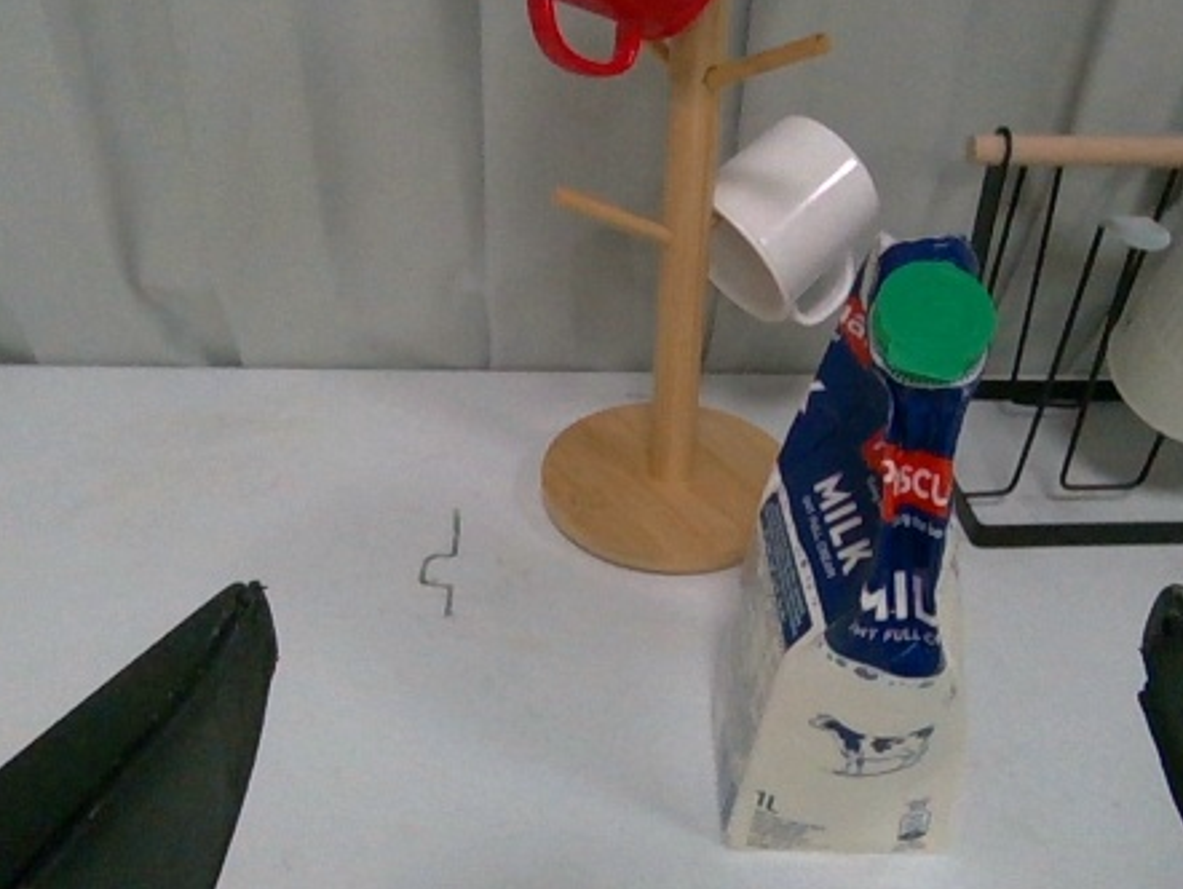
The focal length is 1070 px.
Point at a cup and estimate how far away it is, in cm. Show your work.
Position in the image: (796, 199)
Endpoints: (746, 308), (833, 133)
Size in pixels = sqrt((833 - 746)^2 + (308 - 133)^2) = 195 px
True size: about 8.7 cm
Depth = focal length * true size / size in pixels = 1070 * 8.7 / 195 = 47.7 cm
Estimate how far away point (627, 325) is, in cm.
60.4
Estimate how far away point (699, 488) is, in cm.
51.3
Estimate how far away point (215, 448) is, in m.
0.557
